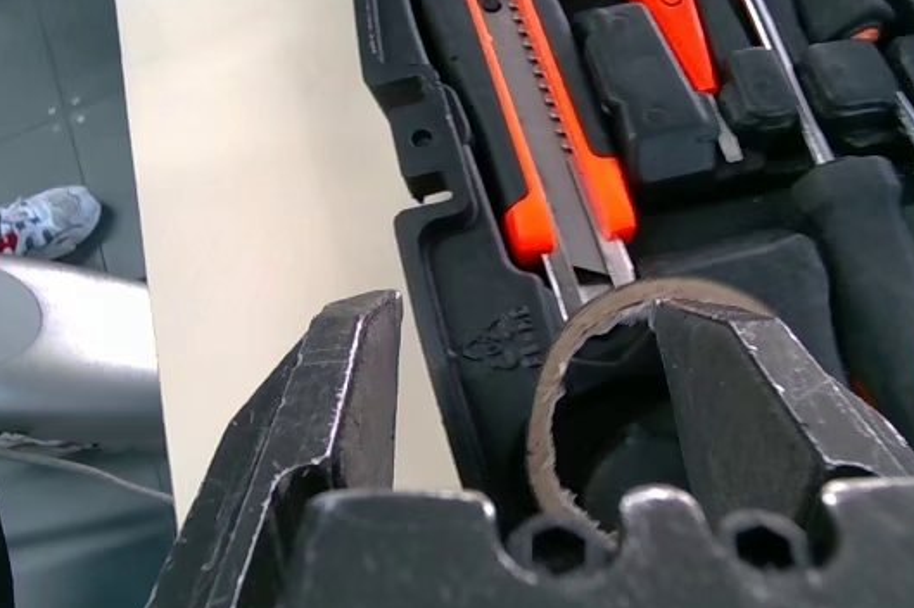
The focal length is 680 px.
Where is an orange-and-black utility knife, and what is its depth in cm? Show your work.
Location: (496, 21)
Edges: (467, 111), (583, 73)
Size in pixels = sqrt((583 - 467)**2 + (111 - 73)**2) = 122 px
True size ~ 3.1 cm
Depth = focal length * true size / size in pixels = 680 * 3.1 / 122 = 17.3 cm
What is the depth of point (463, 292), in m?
0.14
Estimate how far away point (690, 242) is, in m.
0.15
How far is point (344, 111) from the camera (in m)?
0.19
